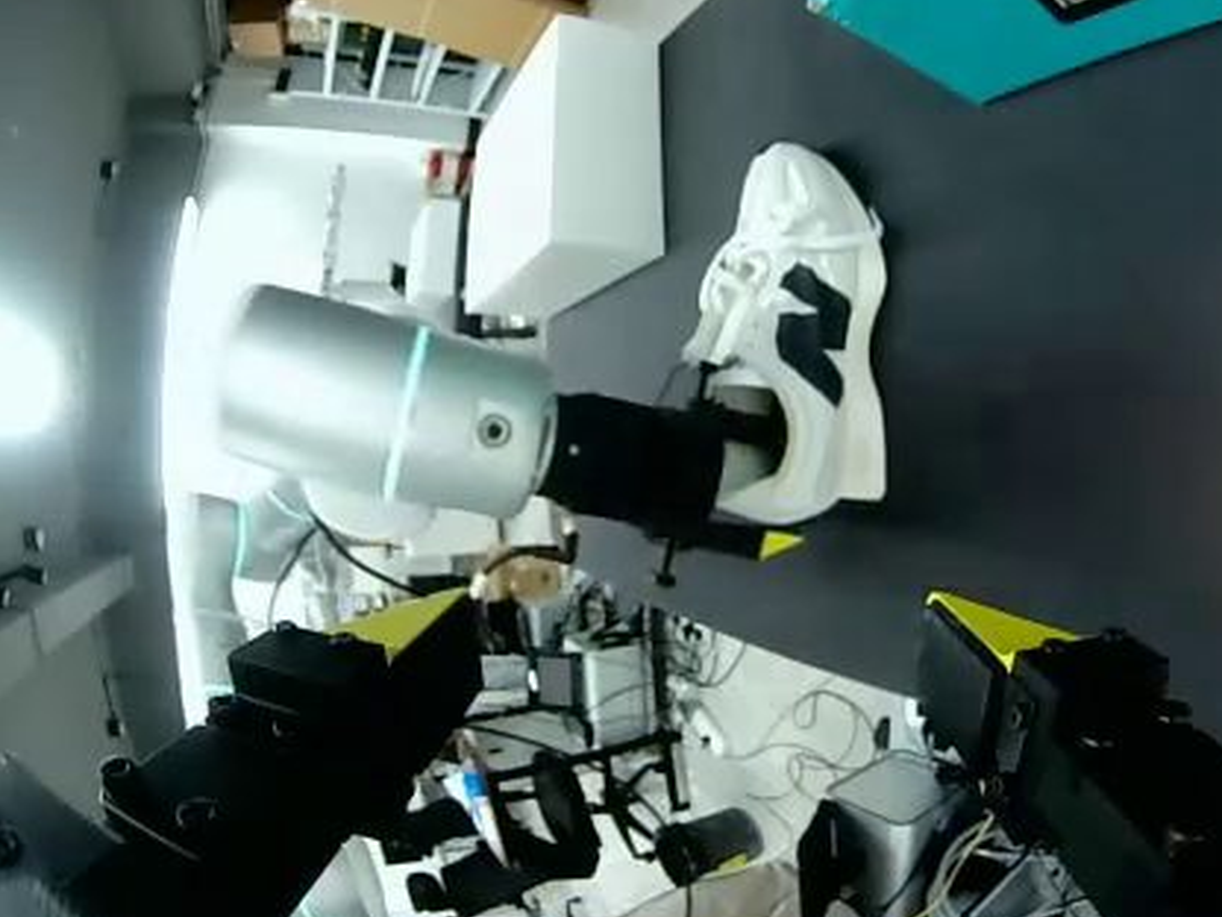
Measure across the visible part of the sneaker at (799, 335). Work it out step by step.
Real size ≈ 12.6 cm
Edge pixels: (694, 335), (870, 335)
Size in pixels = 870 - 694 = 176 px
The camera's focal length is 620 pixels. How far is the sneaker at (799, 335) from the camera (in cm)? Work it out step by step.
Distance = focal length × real size / size in pixels = 620 × 12.6 / 176 = 44.4 cm
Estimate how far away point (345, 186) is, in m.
4.082
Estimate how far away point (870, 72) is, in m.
0.439
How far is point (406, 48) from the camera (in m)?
3.995
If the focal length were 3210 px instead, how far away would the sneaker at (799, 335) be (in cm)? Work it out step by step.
Distance = focal length × real size / size in pixels = 3210 × 12.6 / 176 = 229.8 cm
